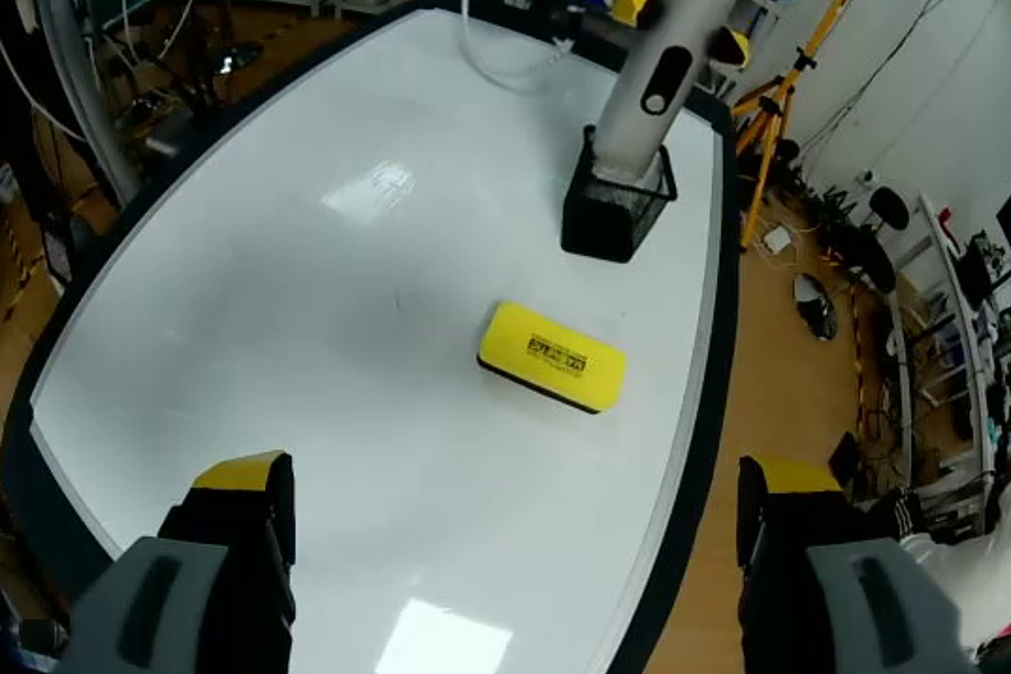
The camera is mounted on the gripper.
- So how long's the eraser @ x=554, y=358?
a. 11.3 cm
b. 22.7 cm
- a
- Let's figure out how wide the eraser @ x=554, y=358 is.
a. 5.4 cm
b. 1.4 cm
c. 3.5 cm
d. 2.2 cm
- a
